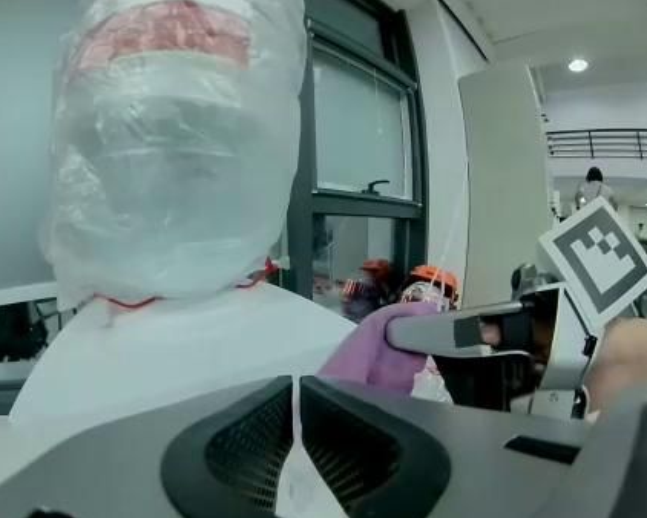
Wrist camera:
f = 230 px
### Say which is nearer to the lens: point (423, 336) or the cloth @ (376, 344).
Point (423, 336) is the nearer one.

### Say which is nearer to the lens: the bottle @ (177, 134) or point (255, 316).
The bottle @ (177, 134) is the nearer one.

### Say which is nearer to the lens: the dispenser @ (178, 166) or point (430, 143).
The dispenser @ (178, 166) is the nearer one.

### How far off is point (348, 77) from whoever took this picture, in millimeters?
Approximately 1038 millimeters.

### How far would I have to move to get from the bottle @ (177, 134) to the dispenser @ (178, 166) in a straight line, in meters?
Close to 0.022 meters.

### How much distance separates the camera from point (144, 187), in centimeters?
11.8 centimeters.

